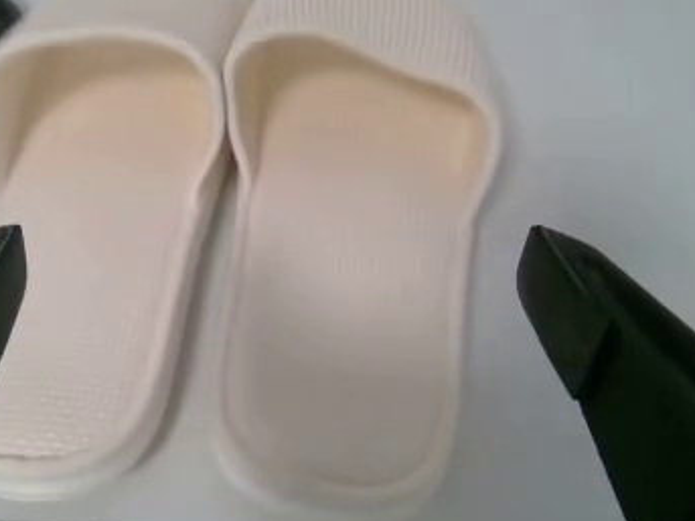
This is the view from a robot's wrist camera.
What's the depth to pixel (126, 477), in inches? 8.3
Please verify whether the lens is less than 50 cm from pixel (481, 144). Yes
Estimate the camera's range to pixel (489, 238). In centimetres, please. 27.9
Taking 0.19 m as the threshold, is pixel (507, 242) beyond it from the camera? Yes
